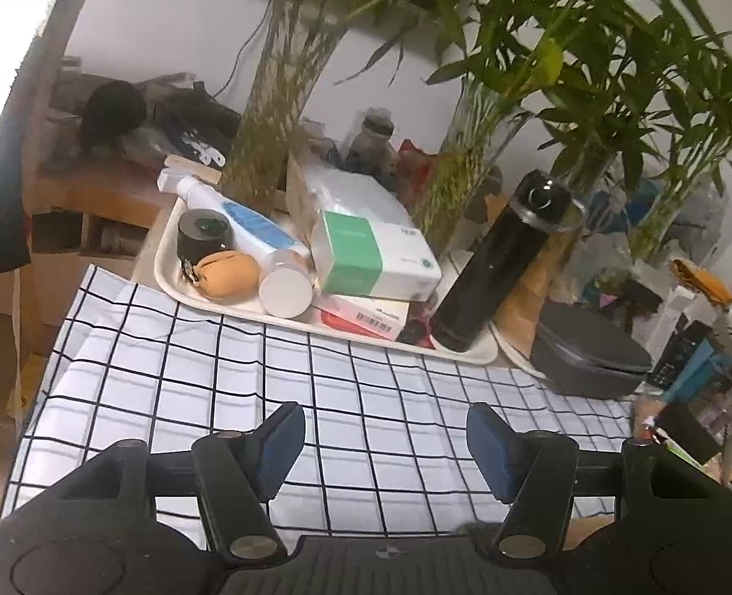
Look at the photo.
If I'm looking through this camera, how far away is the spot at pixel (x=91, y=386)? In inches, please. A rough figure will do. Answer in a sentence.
Along the camera's viewing axis, the spot at pixel (x=91, y=386) is 12 inches out.
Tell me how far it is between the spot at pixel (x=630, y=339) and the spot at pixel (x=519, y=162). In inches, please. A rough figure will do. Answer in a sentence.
A string stretched from the spot at pixel (x=630, y=339) to the spot at pixel (x=519, y=162) would measure 26 inches.
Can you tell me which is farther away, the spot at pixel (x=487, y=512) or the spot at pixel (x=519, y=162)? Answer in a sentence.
Between the spot at pixel (x=487, y=512) and the spot at pixel (x=519, y=162), the greater distance from the camera belongs to the spot at pixel (x=519, y=162).
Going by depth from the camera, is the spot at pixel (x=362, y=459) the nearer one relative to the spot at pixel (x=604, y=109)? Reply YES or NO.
YES
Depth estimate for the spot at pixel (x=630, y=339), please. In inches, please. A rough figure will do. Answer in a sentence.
The z-distance from the camera to the spot at pixel (x=630, y=339) is 25 inches.
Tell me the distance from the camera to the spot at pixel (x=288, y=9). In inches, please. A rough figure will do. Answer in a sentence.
The camera sees the spot at pixel (x=288, y=9) at a depth of 17 inches.
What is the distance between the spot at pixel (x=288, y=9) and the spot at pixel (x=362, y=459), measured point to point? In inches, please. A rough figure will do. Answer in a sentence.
Measured point to point, the spot at pixel (x=288, y=9) and the spot at pixel (x=362, y=459) are 18 inches apart.
